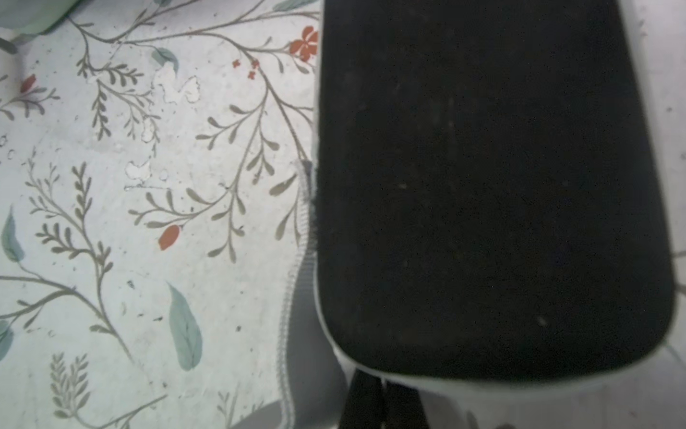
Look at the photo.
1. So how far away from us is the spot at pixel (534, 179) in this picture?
The distance between the lens and the spot at pixel (534, 179) is 81 millimetres.
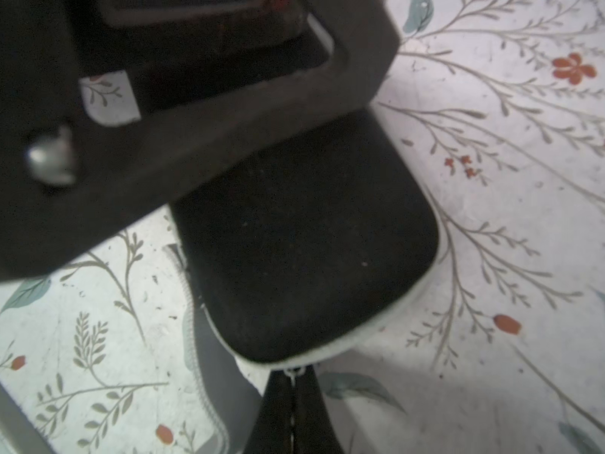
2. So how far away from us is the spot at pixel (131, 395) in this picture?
The distance between the lens and the spot at pixel (131, 395) is 109 millimetres.
